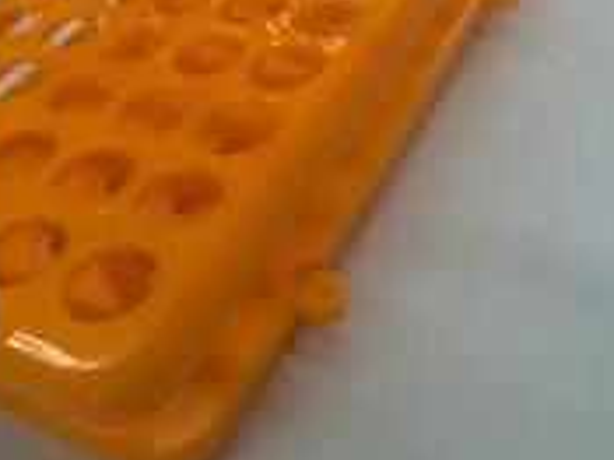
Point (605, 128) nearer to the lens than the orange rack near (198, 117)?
no
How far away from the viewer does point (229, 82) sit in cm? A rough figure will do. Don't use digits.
eighteen centimetres
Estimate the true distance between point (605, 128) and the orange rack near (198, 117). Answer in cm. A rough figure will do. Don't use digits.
twelve centimetres
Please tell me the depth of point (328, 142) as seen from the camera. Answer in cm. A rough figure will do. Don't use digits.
seventeen centimetres
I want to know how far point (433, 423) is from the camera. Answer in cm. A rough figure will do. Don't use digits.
seventeen centimetres
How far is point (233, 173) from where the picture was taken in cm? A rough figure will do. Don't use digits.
fifteen centimetres
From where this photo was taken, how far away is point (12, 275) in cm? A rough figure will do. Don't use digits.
fifteen centimetres
